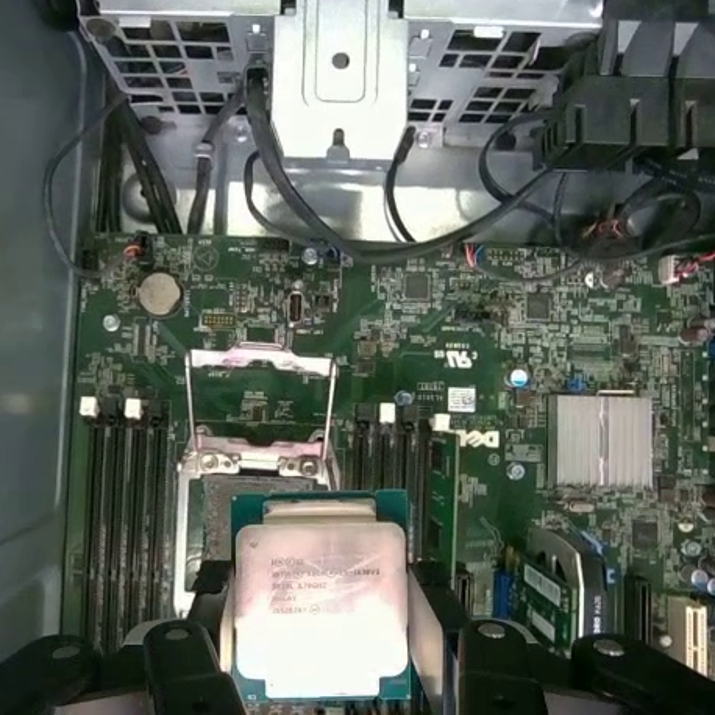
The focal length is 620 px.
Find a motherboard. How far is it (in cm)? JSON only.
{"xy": [533, 409], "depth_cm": 29.2}
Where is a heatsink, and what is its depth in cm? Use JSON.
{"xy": [598, 433], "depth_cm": 28.0}
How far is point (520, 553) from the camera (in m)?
0.268
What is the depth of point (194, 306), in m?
0.298
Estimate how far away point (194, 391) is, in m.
0.295
